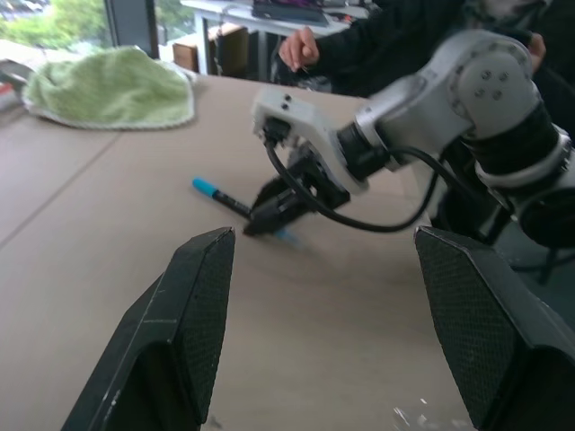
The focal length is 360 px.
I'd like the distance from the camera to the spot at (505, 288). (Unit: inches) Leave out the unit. 2.6
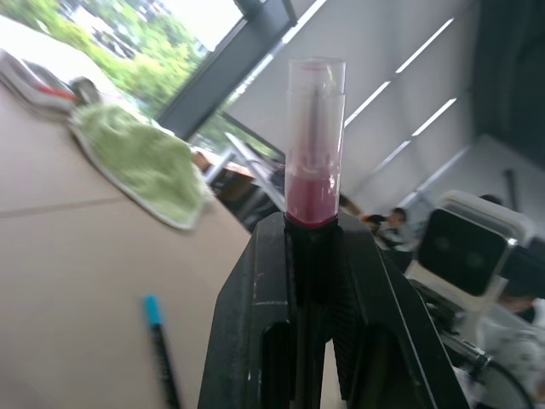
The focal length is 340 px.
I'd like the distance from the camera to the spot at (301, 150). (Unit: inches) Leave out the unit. 3.0
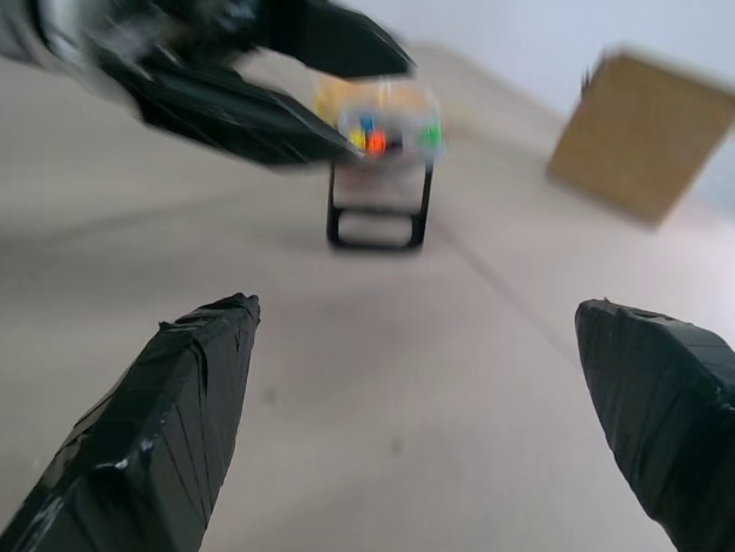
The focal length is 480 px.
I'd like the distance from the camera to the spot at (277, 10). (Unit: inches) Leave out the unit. 8.2
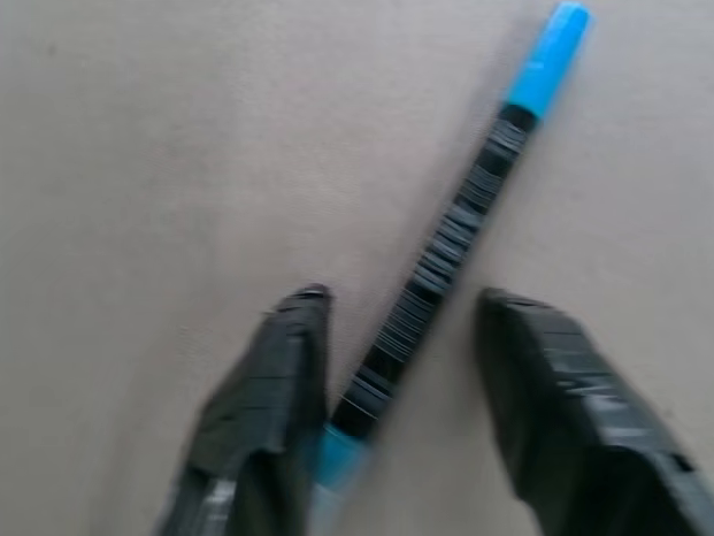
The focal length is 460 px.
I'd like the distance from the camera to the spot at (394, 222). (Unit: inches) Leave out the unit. 4.2
